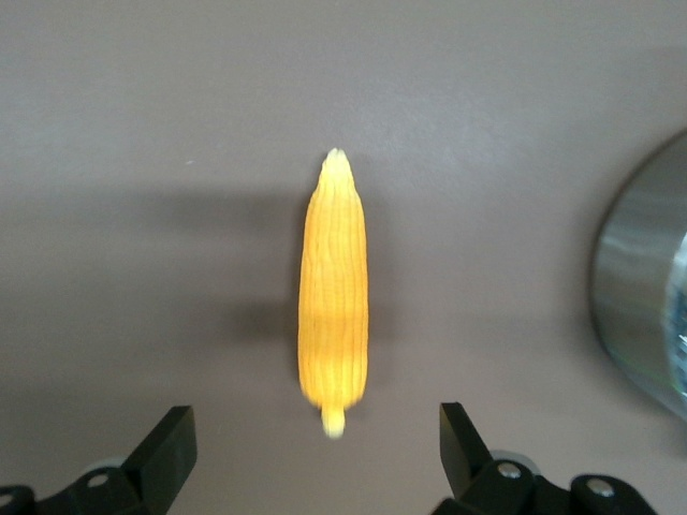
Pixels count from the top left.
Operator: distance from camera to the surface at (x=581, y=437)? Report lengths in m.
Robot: It's 0.34 m away.
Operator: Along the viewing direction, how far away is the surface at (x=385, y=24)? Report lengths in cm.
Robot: Depth: 27 cm.
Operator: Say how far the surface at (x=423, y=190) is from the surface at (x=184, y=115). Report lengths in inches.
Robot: That's roughly 7 in.
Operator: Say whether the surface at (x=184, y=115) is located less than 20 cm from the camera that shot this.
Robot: No
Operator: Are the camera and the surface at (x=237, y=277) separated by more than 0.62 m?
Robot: No
